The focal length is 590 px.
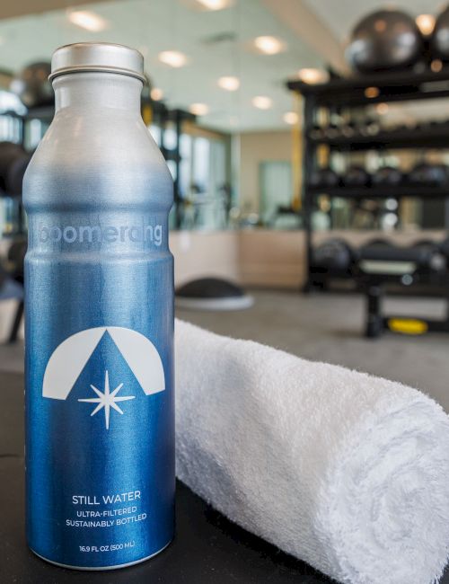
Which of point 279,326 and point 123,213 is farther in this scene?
point 279,326

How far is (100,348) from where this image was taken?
1.01 ft

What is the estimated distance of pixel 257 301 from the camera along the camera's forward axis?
12.8 ft

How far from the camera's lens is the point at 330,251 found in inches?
157

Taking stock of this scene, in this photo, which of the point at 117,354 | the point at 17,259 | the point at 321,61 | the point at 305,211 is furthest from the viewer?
the point at 321,61

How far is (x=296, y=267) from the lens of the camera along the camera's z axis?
525 centimetres

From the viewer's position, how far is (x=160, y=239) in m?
0.34

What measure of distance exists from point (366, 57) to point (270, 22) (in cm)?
276

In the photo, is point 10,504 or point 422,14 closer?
point 10,504

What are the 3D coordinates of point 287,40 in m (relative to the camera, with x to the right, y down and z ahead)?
(0.69, -2.74, 6.46)

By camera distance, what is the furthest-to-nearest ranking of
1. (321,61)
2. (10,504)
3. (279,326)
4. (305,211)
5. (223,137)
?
1. (321,61)
2. (223,137)
3. (305,211)
4. (279,326)
5. (10,504)

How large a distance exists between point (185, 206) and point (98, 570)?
535 cm

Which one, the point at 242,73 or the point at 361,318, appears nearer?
the point at 361,318

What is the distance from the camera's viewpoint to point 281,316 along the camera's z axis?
3.24m

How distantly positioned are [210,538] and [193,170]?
572cm

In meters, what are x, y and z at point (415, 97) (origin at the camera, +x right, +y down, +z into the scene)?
(1.25, -1.27, 3.87)

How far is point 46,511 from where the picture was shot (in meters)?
0.32

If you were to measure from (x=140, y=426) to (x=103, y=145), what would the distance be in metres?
0.15

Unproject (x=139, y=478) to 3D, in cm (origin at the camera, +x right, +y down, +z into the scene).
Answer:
(-5, 10, 33)

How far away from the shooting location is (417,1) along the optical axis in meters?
6.00

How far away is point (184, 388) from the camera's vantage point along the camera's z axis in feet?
1.40

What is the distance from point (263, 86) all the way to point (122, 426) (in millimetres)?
7519

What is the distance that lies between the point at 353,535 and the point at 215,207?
580 cm
